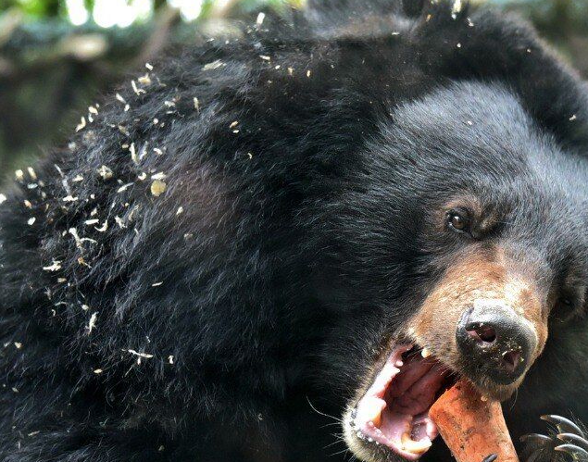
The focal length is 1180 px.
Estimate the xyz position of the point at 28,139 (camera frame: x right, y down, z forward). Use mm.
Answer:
(-2611, -898, 11727)

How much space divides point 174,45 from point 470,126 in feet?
2.69

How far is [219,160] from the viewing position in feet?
8.66

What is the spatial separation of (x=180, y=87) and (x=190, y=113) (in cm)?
11

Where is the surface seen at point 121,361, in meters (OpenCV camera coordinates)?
(-0.37, 0.28, 2.55)

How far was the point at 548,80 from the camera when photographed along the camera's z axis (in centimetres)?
291

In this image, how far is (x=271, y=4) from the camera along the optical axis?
3.08 m

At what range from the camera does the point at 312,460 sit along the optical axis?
8.71 ft

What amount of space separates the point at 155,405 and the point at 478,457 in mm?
689

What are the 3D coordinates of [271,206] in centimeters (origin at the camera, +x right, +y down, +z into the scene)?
(-5, -5, 265)

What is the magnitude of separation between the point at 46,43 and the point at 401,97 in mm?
8851

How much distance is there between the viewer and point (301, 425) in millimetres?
2690

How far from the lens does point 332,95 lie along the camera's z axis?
2.72 metres

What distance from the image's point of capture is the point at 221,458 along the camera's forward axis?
2477 millimetres

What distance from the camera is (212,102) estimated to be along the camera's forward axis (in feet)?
8.85

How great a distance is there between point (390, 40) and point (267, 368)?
83 cm

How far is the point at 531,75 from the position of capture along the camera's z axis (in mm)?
2914

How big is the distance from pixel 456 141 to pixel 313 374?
63 centimetres
